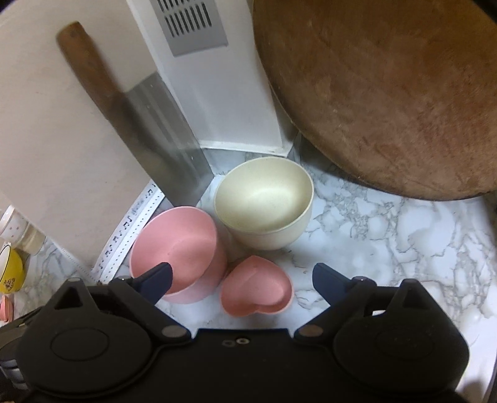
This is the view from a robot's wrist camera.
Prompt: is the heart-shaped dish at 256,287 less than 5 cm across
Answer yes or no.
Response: no

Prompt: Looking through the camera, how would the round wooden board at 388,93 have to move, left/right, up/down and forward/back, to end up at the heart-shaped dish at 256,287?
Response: 11.7 cm left; 19.0 cm down; 8.3 cm forward

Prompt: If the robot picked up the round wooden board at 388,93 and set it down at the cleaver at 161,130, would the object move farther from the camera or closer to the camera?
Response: farther

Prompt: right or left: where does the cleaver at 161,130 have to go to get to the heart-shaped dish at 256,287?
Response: right

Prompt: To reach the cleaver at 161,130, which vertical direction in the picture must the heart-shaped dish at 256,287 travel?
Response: up

